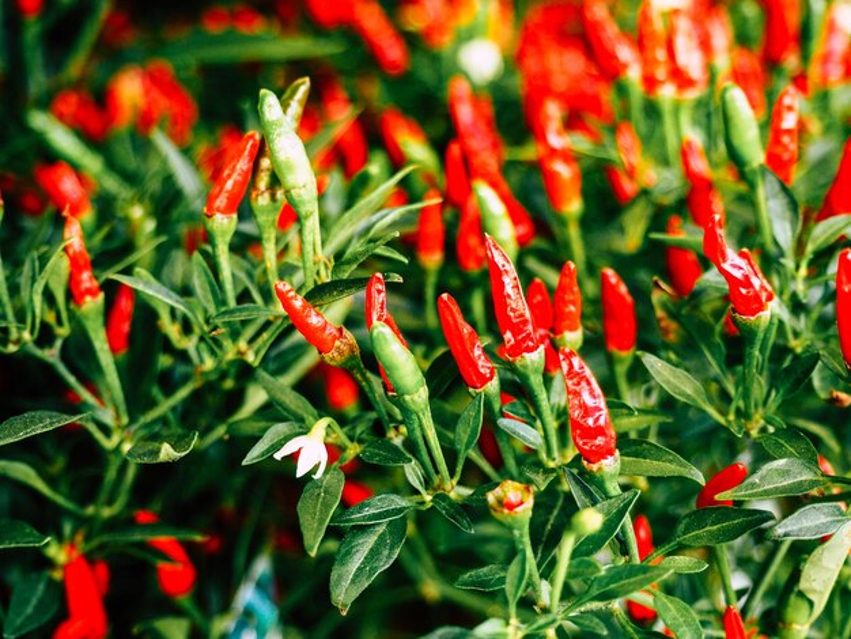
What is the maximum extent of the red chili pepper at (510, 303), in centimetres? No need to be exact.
Probably 3 centimetres.
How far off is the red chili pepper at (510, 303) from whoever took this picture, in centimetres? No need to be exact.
Looks like 37 centimetres.
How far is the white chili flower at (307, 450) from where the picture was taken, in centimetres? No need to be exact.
The depth is 35 centimetres.
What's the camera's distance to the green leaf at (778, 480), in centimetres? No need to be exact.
35 centimetres or so.
